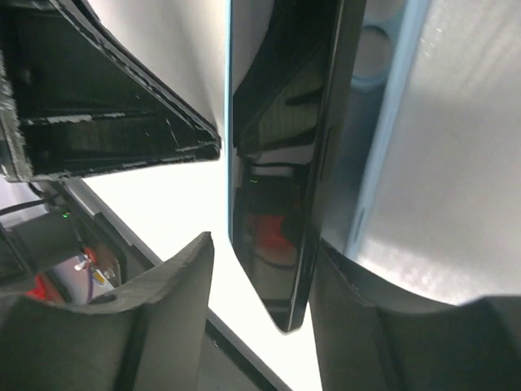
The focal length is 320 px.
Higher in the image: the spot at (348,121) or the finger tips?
The spot at (348,121) is higher in the image.

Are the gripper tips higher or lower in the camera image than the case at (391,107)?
In the camera image, the gripper tips appear lower than the case at (391,107).

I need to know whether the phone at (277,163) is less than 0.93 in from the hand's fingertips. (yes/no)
no

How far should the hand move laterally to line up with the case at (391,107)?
4.8 cm right to line up with the case at (391,107).

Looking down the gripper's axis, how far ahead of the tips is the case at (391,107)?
Approximately 1.6 cm.

